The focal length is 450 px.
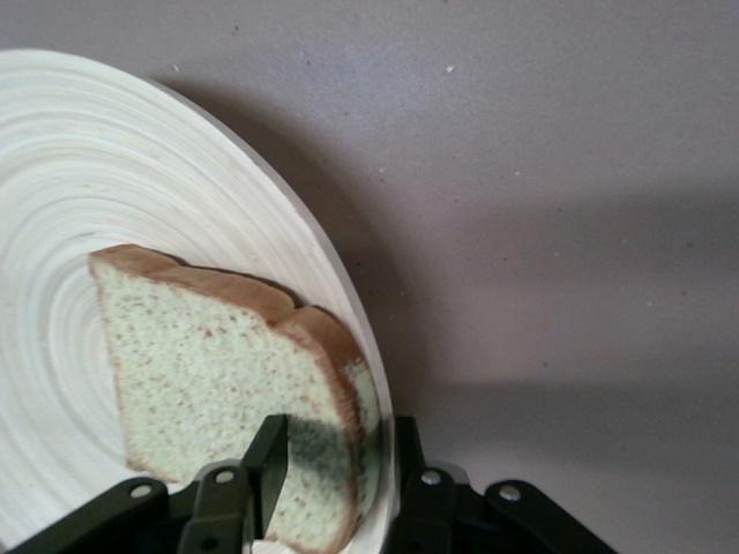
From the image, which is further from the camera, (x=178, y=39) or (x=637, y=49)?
(x=178, y=39)

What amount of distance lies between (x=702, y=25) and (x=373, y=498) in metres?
0.185

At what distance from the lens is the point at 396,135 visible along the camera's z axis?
167 mm

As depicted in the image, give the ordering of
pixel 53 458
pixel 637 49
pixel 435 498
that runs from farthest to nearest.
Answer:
pixel 53 458, pixel 637 49, pixel 435 498

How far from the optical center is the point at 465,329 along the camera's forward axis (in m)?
0.177

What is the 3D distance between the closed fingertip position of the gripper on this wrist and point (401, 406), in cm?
3.8

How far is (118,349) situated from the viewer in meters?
0.197

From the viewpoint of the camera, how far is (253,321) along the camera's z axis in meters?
0.151

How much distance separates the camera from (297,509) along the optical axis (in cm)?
16.4

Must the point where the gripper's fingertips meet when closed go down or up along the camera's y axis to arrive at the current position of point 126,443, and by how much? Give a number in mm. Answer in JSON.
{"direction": "down", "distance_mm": 20}

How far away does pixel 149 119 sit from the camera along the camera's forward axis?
0.163 meters

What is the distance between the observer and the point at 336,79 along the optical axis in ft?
0.555

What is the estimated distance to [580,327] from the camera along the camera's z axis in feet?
0.535

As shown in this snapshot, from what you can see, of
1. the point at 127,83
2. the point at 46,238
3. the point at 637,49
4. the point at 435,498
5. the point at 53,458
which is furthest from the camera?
the point at 53,458

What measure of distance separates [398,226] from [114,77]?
0.117 metres

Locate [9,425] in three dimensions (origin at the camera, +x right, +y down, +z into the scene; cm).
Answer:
(-21.2, 8.6, 25.9)

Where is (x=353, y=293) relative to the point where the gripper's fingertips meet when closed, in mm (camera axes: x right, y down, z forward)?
(4, -54, 3)

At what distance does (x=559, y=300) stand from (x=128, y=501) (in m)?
0.146

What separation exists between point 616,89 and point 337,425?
14.0 cm

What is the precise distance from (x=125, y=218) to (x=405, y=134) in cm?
12.7

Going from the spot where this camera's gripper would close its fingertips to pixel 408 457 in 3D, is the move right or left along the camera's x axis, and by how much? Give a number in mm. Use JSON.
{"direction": "right", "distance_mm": 21}

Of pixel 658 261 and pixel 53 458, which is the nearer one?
pixel 658 261

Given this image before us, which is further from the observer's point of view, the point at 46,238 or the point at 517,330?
the point at 46,238

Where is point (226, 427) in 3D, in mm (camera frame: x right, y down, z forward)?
(-57, 58, 174)

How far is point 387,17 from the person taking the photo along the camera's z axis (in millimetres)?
158

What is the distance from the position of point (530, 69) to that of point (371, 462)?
14.4 centimetres

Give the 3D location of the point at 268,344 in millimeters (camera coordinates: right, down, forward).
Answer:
(-35, 22, 151)
